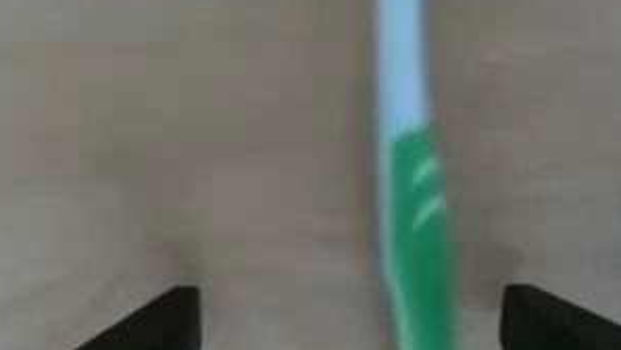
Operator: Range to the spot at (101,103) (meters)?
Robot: 0.102 meters
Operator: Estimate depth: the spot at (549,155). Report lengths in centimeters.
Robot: 10.6 centimeters
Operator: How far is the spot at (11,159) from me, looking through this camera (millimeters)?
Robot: 106 millimeters
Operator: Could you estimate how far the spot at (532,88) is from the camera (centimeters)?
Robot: 10.1 centimeters
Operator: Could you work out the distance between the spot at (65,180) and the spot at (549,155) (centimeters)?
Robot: 7.6 centimeters
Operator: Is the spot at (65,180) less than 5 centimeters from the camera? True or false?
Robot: false
